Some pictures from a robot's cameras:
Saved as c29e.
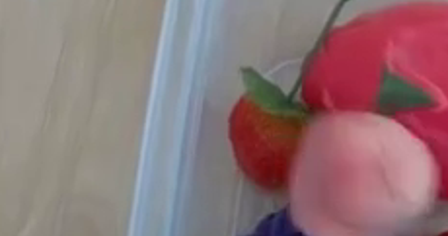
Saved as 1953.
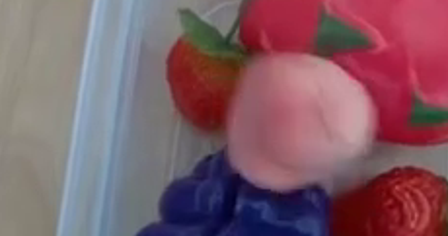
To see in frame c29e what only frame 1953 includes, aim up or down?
Down
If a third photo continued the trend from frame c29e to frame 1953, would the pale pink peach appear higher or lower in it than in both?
Higher
